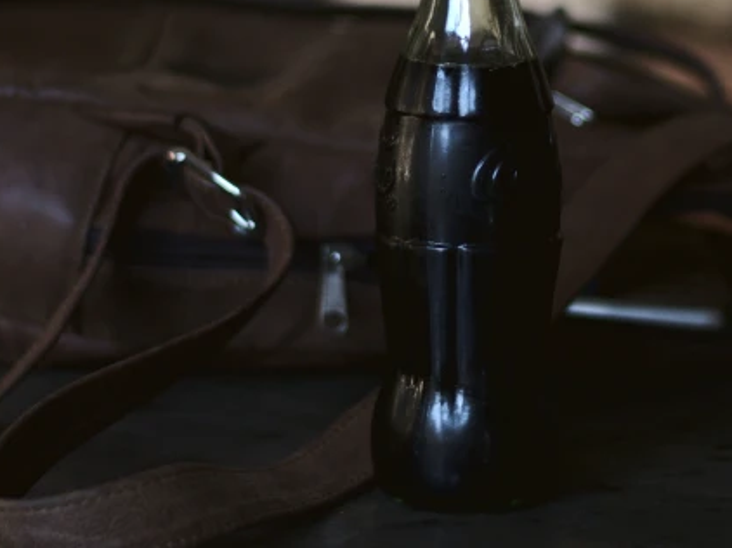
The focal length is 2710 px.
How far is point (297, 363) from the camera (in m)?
0.991
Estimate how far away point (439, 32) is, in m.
0.840
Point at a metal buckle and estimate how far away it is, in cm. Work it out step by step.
Location: (222, 184)
Opposite edges: (172, 148), (255, 224)
Apparent size = √((255 - 172)² + (224 - 148)²) = 113 px
True size ≈ 4.0 cm
Depth = focal length · true size / apparent size = 2710 · 4.0 / 113 = 95.9 cm
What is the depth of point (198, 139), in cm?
96.3
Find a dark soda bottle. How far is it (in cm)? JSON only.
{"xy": [465, 228], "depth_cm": 83.8}
